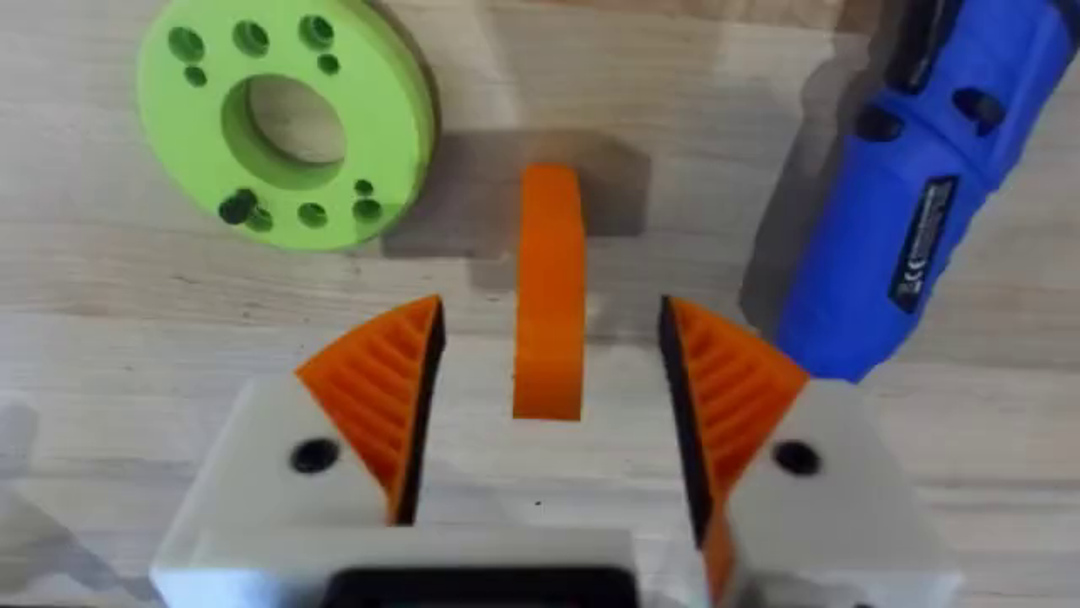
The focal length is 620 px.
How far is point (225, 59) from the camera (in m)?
0.179
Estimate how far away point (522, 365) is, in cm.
17.1
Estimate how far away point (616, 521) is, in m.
0.351
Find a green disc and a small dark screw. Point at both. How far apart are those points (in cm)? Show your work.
Green disc: pixel (301, 205), depth: about 20.8 cm
Small dark screw: pixel (797, 456), depth: about 11.1 cm
Offset in the image plane: about 14.1 cm
Depth offset = 20.8 - 11.1 = 9.7 cm
Straight-line distance = sqrt(offset in the image plane^2 + depth offset^2) = sqrt(14.1^2 + 9.7^2) = 17.1 cm
